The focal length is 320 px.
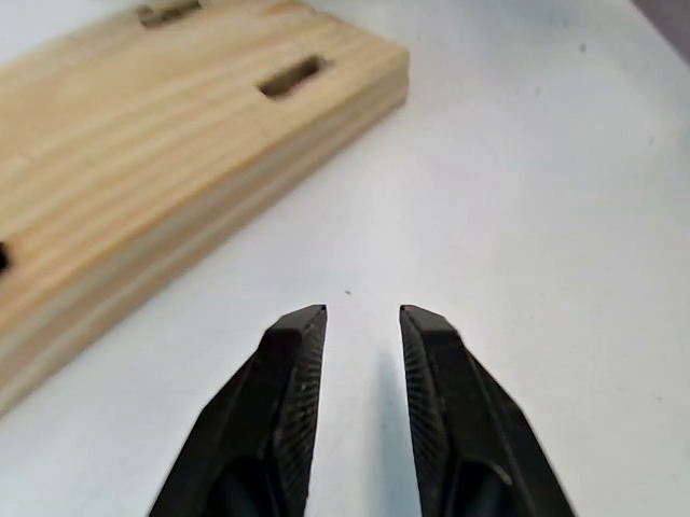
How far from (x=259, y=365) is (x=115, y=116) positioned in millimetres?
128

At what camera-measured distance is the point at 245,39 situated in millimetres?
157

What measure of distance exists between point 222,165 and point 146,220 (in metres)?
0.03

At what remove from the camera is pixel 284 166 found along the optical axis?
0.442ft

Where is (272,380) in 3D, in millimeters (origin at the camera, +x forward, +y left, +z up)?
(62, 16, -18)

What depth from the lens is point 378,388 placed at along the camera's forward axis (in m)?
0.10

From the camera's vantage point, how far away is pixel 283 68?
14.9 centimetres

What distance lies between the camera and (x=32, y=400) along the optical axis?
102 millimetres

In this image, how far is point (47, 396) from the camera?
10.3cm

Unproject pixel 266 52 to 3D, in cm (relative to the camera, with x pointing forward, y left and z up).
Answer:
(15.3, 4.2, 10.8)

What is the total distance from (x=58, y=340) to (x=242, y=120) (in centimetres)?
10.1

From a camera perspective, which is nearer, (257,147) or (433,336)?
(433,336)

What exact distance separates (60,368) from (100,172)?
2.68 inches

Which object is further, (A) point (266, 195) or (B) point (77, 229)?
(A) point (266, 195)

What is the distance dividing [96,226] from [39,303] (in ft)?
0.09

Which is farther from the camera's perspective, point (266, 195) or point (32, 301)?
point (266, 195)

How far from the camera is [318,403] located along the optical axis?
10.0 cm

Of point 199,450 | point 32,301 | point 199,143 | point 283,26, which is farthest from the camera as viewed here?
point 283,26

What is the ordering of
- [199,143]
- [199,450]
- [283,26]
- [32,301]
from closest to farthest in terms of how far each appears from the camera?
[199,450] → [32,301] → [199,143] → [283,26]

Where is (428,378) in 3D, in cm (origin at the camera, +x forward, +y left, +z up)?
(6.6, -1.5, -1.9)

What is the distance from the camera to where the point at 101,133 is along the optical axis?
0.12m

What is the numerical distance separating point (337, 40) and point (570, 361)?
174 mm

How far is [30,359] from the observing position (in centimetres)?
10.0
